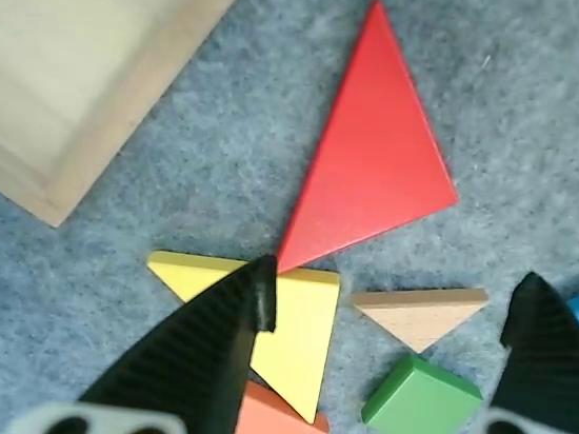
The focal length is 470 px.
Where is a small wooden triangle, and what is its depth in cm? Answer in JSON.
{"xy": [421, 311], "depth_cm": 17.1}
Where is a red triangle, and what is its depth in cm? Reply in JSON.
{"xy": [374, 154], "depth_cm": 15.0}
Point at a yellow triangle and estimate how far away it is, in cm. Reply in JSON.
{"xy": [290, 323], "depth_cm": 17.5}
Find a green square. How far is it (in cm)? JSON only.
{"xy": [418, 396], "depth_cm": 18.8}
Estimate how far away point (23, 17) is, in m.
0.141
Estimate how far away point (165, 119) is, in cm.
15.5
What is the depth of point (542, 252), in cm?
17.2
